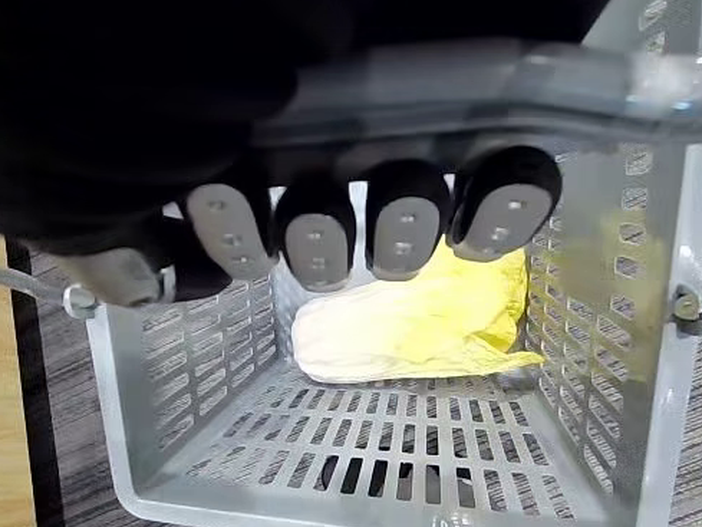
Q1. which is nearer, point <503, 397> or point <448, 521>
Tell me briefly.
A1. Of point <503, 397> and point <448, 521>, the shallower in depth is point <448, 521>.

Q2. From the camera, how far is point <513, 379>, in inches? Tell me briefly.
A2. The depth of point <513, 379> is 12.0 in.

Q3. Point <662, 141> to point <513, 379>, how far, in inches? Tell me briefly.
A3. From point <662, 141> to point <513, 379> it is 10.1 in.

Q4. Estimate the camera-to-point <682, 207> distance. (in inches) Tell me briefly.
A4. The camera sees point <682, 207> at a depth of 6.7 in.

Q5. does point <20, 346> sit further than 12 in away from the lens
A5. Yes

